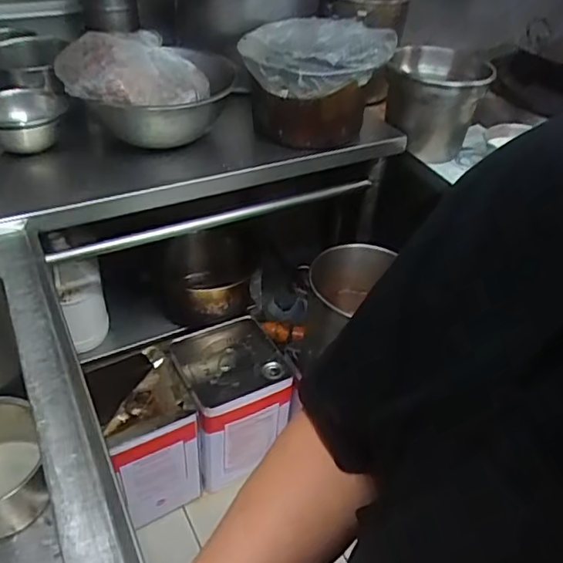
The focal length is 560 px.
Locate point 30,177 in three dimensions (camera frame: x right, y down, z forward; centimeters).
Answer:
(-47.3, -19.6, 105.1)

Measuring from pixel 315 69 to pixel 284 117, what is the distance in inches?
4.04

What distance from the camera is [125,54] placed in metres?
1.005

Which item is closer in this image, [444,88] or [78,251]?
[78,251]

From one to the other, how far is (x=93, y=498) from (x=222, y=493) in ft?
3.035

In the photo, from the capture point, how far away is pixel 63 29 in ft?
4.777

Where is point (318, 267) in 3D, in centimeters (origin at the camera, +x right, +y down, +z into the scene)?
(8.1, -3.2, 123.6)

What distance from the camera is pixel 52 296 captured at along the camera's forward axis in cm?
79.0

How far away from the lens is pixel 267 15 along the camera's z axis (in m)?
1.223

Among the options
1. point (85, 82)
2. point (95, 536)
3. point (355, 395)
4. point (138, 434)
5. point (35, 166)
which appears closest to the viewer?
point (355, 395)

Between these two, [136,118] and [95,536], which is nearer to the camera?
[95,536]

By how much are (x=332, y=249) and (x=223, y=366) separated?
1.261ft

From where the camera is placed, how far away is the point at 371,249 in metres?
1.271

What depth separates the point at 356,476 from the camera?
1.300 feet

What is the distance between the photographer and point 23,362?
68.0 centimetres

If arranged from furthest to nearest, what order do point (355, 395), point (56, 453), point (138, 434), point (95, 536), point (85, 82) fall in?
point (138, 434) > point (85, 82) > point (56, 453) > point (95, 536) > point (355, 395)

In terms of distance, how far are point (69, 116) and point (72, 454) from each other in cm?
62.9

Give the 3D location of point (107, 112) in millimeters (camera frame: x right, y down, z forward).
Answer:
(-301, -293, 964)

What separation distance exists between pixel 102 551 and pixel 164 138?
73.0 centimetres

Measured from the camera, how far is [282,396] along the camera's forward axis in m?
1.304

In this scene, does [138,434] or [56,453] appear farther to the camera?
[138,434]

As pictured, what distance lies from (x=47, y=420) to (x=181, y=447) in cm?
67.9

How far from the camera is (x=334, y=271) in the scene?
4.137 feet
